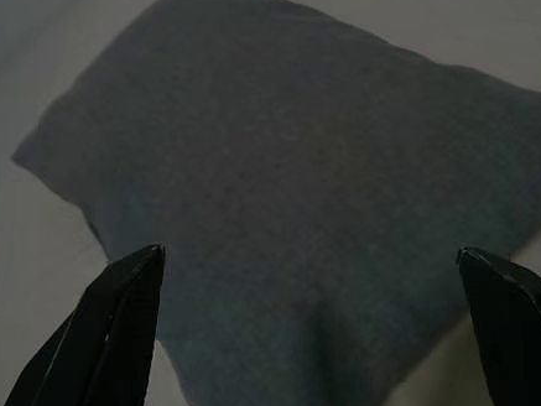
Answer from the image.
Check whether the distance from the camera to the point at (x=390, y=396) exceeds 10 cm.
A: No B: Yes
=> B
how far apart the pillow at pixel (x=308, y=214) and the point at (x=152, y=84)
A: 31.8 cm B: 19.6 cm
=> B
Camera distance of the pillow at pixel (x=308, y=214)?
A: 3.0 cm B: 26.6 cm C: 6.2 cm D: 12.8 cm
=> B
depth of the point at (x=399, y=321)
A: 15.3 cm B: 23.9 cm
=> B
Ranking the point at (x=303, y=197) and the point at (x=0, y=46) by distance from the camera, which comes out farther?
A: the point at (x=0, y=46) B: the point at (x=303, y=197)
=> A
how far between the point at (x=399, y=321) and the point at (x=303, y=197)
A: 8.0 cm B: 17.7 cm C: 3.7 cm
=> A
Does the point at (x=152, y=84) lie farther from the camera than the point at (x=277, y=328)?
A: Yes B: No
=> A
Check: the point at (x=203, y=159) nearer than 60 cm to camera?
A: Yes B: No
=> A
